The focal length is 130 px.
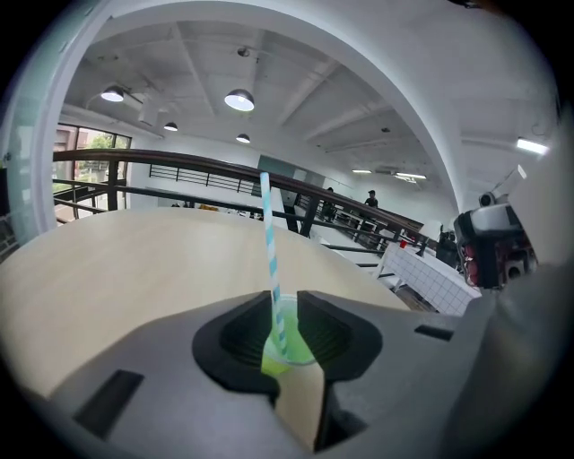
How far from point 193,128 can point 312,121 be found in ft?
16.275

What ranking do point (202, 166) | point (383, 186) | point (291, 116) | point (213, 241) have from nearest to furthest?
point (213, 241), point (202, 166), point (291, 116), point (383, 186)

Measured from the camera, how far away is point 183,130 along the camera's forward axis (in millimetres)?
4187

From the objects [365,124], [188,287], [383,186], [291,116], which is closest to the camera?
[188,287]

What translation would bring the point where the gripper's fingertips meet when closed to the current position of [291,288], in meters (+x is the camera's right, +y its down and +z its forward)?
(0.000, 0.072, 0.155)

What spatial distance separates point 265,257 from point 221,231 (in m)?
0.187

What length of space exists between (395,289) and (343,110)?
4663 millimetres

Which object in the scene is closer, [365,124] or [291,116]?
[365,124]

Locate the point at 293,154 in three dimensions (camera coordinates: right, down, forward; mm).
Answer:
(306, -3548, 6073)

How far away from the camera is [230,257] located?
30.5cm

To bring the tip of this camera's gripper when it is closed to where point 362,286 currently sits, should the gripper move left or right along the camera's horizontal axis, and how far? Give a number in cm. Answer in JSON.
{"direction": "right", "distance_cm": 19.7}

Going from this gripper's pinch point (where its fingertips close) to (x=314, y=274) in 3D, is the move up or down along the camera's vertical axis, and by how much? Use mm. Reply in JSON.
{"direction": "down", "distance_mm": 67}

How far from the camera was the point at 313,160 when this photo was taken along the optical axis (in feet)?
21.071

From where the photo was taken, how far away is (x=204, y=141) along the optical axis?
15.810 ft

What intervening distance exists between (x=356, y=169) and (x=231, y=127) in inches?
252.81

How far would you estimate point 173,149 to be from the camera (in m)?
4.439

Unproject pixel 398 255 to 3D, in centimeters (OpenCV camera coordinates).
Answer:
(102.5, 26.1, 102.8)

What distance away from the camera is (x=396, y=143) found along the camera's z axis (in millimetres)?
3359

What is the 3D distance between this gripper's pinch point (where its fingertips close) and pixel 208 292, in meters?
0.169

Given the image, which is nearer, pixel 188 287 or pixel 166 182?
pixel 188 287

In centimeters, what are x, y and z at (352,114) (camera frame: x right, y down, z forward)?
(195.8, -340.2, 310.2)

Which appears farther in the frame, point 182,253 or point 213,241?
point 213,241

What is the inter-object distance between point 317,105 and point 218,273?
503.7 cm

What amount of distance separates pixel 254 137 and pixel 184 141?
317.3 cm

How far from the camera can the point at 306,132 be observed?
5278 millimetres

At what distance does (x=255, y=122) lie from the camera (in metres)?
4.981

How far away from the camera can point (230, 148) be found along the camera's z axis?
5.345m
